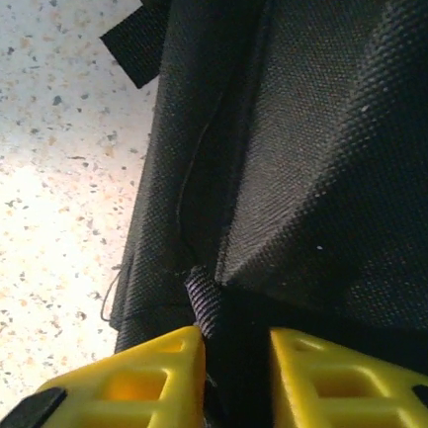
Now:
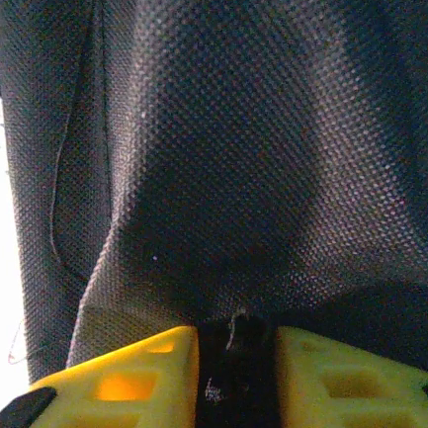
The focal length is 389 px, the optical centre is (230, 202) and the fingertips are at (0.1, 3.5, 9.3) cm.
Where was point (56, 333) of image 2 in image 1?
[158, 299]
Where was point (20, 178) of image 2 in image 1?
[163, 144]
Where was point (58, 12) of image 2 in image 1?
out of view
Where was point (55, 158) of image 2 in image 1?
[201, 131]
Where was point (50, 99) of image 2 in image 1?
[209, 76]
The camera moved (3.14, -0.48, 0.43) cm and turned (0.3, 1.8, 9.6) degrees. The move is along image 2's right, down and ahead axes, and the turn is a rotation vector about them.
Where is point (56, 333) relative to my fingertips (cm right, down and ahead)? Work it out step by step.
Match in image 1: (158, 299)
Lens distortion: small
Without the rotation = (158, 299) rotated by (-0.3, -1.8, -9.6) degrees = (163, 313)
Parallax in x = 163 - 56 = 107 px
Pixels from centre = 163 - 230 = -67 px
Depth = (focal length * move right - pixels from centre * move ahead) / parallax = (389 * 3.14 - (-67) * 0.43) / 107 = (1221.46 - (-28.81)) / 107 = 1250.27 / 107 = 11.7 cm
Right of the camera = (x - centre x) * depth / focal length = (56 - 230) * 11.7 / 389 = -5.2 cm
Down from the camera = (y - centre y) * depth / focal length = (333 - 202) * 11.7 / 389 = 3.9 cm
Offset = (right, down, depth) - fingertips = (-5.2, 3.9, 11.7) - (0.1, 3.5, 9.3) = (-5.3, 0.4, 2.4) cm
Would closing now pinch that exact spot? no
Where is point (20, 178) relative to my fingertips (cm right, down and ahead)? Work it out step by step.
Match in image 1: (163, 144)
Lens distortion: small
Without the rotation = (163, 144) rotated by (-0.3, -1.8, -9.6) degrees = (142, 159)
Parallax in x = 142 - 20 = 122 px
Pixels from centre = 142 - 230 = -88 px
Depth = (focal length * move right - pixels from centre * move ahead) / parallax = (389 * 3.14 - (-88) * 0.43) / 122 = (1221.46 - (-37.84)) / 122 = 1259.3 / 122 = 10.3 cm
Right of the camera = (x - centre x) * depth / focal length = (20 - 230) * 10.3 / 389 = -5.6 cm
Down from the camera = (y - centre y) * depth / focal length = (178 - 202) * 10.3 / 389 = -0.6 cm
Offset = (right, down, depth) - fingertips = (-5.6, -0.6, 10.3) - (0.1, 3.5, 9.3) = (-5.7, -4.1, 1.0) cm
Would closing now pinch that exact spot? no
